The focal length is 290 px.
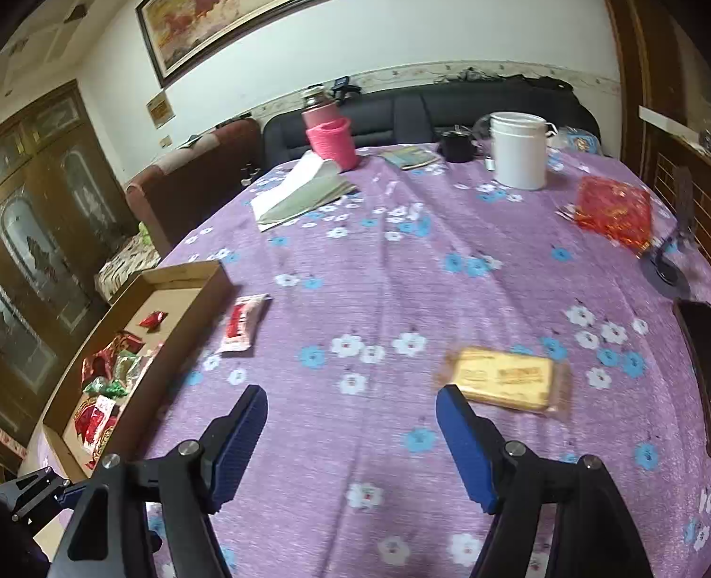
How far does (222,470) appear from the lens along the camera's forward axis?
0.06 m

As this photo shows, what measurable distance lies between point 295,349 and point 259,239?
0.23 meters

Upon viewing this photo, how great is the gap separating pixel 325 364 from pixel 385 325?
0.06 metres

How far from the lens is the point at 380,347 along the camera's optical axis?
21.8 cm

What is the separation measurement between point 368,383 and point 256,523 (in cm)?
12.6

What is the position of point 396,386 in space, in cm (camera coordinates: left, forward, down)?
(-2.8, 19.0, 6.6)

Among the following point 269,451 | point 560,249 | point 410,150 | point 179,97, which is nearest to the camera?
point 269,451

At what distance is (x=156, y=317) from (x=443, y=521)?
37.6 centimetres

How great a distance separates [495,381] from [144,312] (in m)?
0.45

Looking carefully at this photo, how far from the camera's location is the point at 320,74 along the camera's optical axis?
1387 millimetres

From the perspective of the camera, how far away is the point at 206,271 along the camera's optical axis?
329 mm

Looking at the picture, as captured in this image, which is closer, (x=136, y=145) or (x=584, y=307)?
(x=584, y=307)

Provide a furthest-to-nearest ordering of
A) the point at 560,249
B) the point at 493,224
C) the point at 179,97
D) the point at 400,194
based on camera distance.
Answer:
the point at 179,97
the point at 400,194
the point at 493,224
the point at 560,249

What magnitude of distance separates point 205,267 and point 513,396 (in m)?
0.34

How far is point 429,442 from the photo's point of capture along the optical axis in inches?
6.06

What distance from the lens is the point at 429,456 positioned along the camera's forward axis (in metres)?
0.15

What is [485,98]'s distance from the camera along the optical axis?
3.546ft

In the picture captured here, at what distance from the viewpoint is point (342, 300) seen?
269 millimetres

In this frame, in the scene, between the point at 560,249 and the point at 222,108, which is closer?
the point at 560,249

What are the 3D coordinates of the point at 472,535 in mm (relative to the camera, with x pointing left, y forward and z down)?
(-64, 103, 128)

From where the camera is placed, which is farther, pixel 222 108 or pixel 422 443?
pixel 222 108

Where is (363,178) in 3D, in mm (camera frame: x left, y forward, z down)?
(-15, 505, -203)

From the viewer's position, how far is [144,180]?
1034mm
